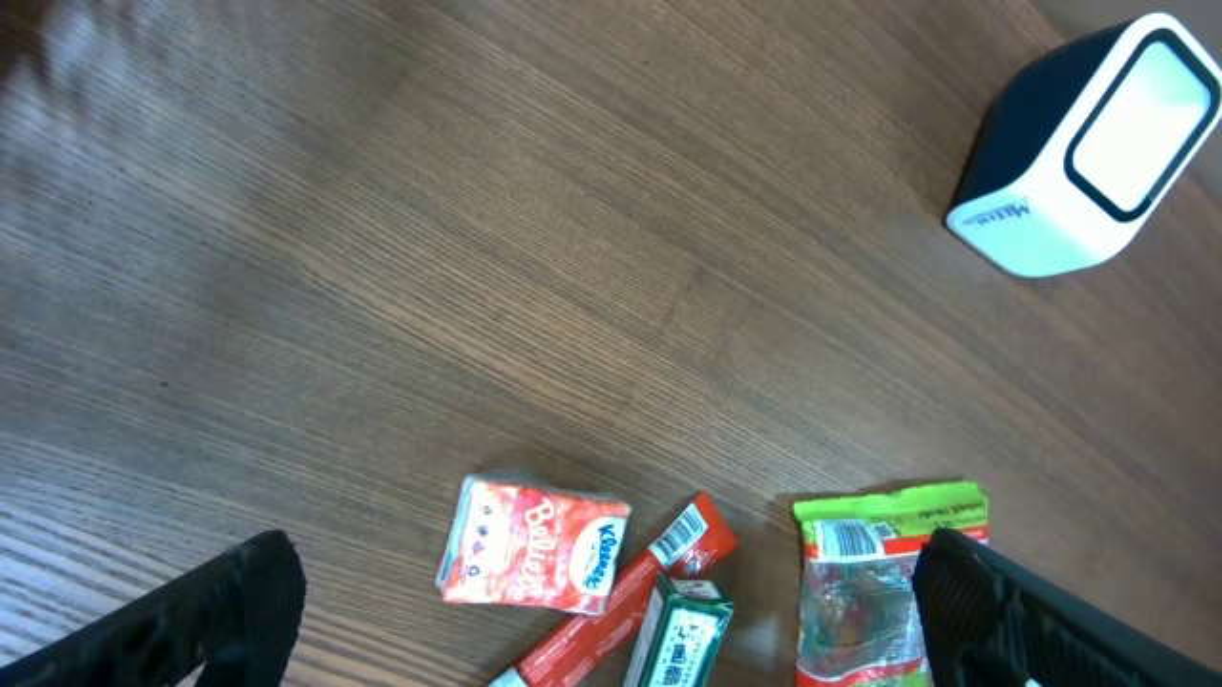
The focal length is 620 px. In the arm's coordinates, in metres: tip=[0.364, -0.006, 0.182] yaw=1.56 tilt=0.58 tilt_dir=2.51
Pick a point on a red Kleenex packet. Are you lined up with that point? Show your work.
Red Kleenex packet: at (537, 535)
Where the gripper would land: (453, 422)
Error right in the image ≈ 0.031 m
Error up in the image ≈ -0.045 m
Image right, in the arm's axes = (cos(yaw), sin(yaw)) = (cos(1.56), sin(1.56)) = (0.011, 1.000)
Image up, in the arm's axes = (-sin(yaw), cos(yaw)) = (-1.000, 0.011)
Move = error right × image right + error up × image up = 0.031 × (0.011, 1.000) + (-0.045) × (-1.000, 0.011) = (0.045, 0.031) m
Target = tip + move = (0.364, -0.006) + (0.045, 0.031) = (0.409, 0.025) m
Length of the move = √(0.045² + 0.031²) = 0.055 m
Lined up (within 0.02 m)? 0.055 ≥ 0.02, so no
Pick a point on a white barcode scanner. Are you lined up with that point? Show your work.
White barcode scanner: at (1100, 121)
Where the gripper would land: (453, 422)
Error right in the image ≈ 0.321 m
Error up in the image ≈ 0.155 m
Image right, in the arm's axes = (cos(yaw), sin(yaw)) = (cos(1.56), sin(1.56)) = (0.011, 1.000)
Image up, in the arm's axes = (-sin(yaw), cos(yaw)) = (-1.000, 0.011)
Move = error right × image right + error up × image up = 0.321 × (0.011, 1.000) + 0.155 × (-1.000, 0.011) = (-0.151, 0.323) m
Target = tip + move = (0.364, -0.006) + (-0.151, 0.323) = (0.213, 0.317) m
Length of the move = √((-0.151)² + 0.323²) = 0.357 m
Lined up (within 0.02 m)? 0.357 ≥ 0.02, so no
